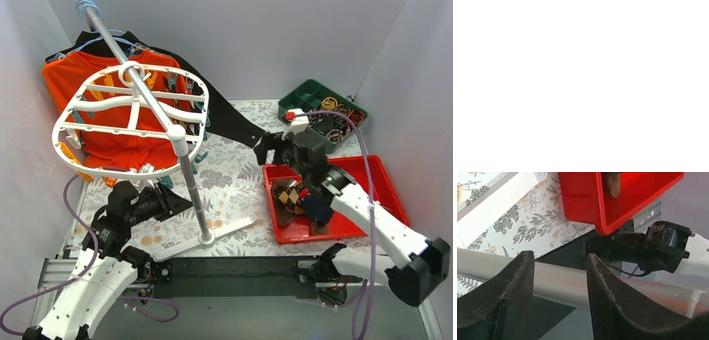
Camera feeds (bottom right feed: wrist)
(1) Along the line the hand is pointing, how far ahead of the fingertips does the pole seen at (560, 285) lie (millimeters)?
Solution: 10
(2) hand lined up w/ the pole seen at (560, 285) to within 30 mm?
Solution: no
